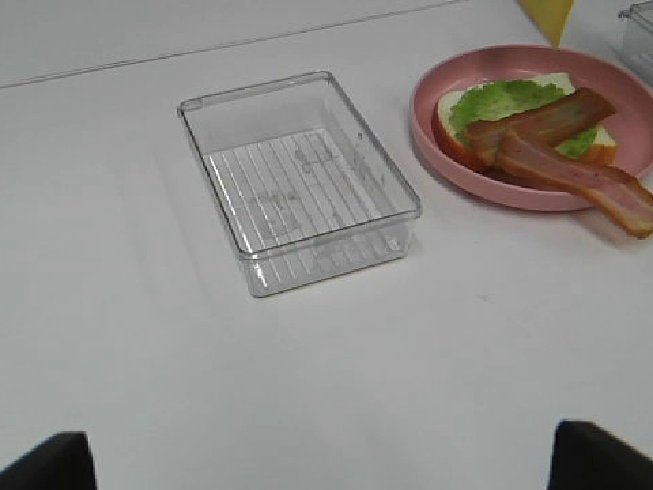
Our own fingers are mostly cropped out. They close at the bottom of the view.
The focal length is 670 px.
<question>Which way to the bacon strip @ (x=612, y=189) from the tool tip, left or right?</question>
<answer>Right</answer>
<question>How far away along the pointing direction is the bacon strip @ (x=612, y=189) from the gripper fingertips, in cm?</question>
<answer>About 38.1 cm</answer>
